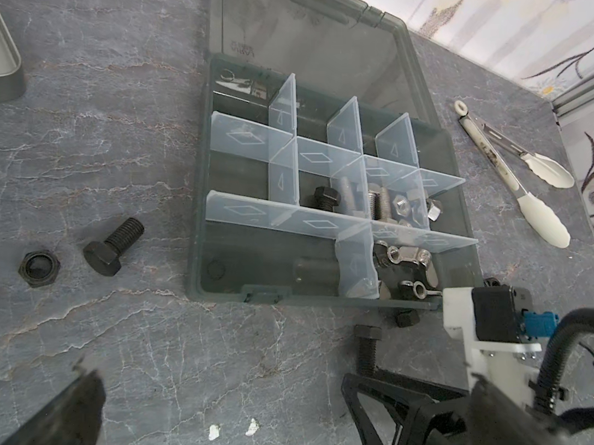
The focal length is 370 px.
If this photo were printed as a transparency, would the black nut @ (40, 266) appear on the left or right when viewed face-down?
A) right
B) left
A
Hit the black screw @ (102, 253) sideways toward the farthest side edge of the frame. Which way is that, left or right?
A) left
B) right
B
